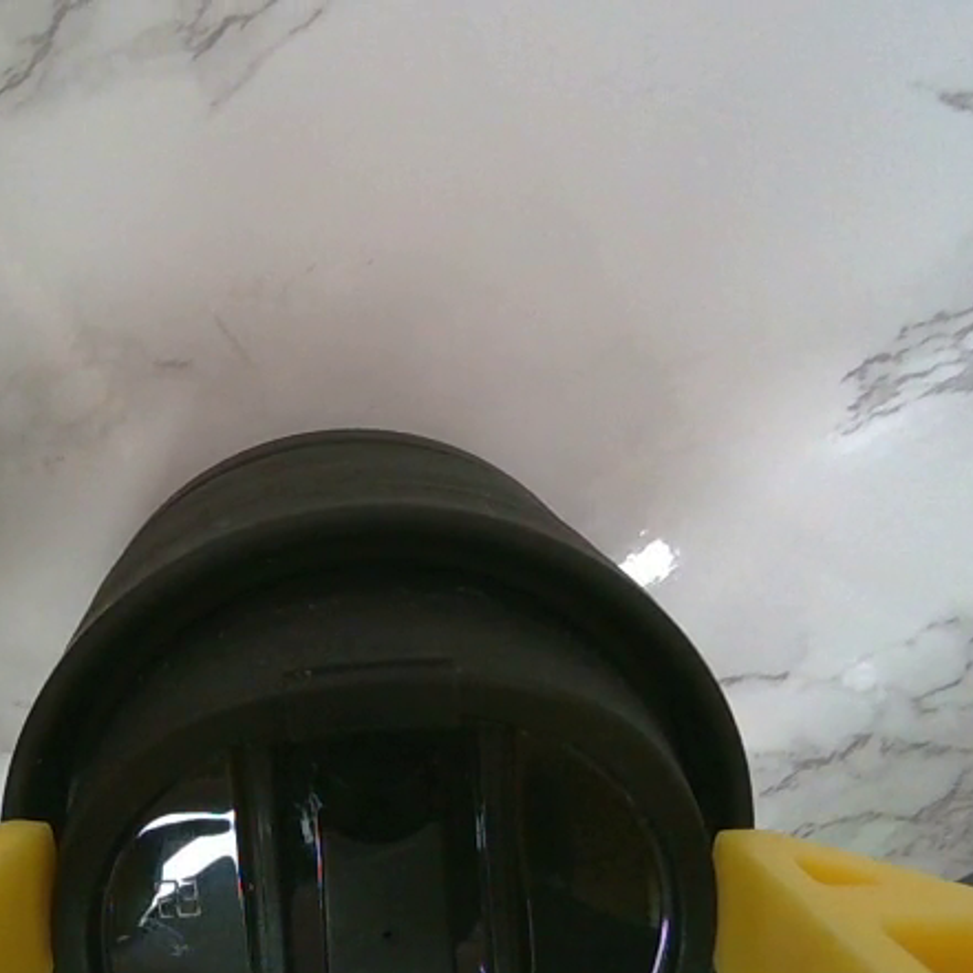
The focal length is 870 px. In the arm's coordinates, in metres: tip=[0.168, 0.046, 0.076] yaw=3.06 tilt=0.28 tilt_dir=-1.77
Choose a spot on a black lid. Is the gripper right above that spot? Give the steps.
Black lid: at (380, 640)
Spot straight below the gripper: (383, 866)
Error right in the picture ≈ 0.000 m
Error up in the picture ≈ 0.026 m
Picture right, in the arm's axes = (cos(yaw), sin(yaw)) = (cos(3.06), sin(3.06)) = (-0.997, 0.082)
Picture up, in the arm's axes = (-sin(yaw), cos(yaw)) = (-0.082, -0.997)
Move = error right · picture right + error up · picture up = 0.000 · (-0.997, 0.082) + 0.026 · (-0.082, -0.997) = (-0.002, -0.026) m
New position = tip + move = (0.168, 0.046) + (-0.002, -0.026) = (0.166, 0.020) m
Length of the move = √((-0.002)² + (-0.026)²) = 0.026 m
Lined up (within 0.02 m)? 0.026 ≥ 0.02, so no
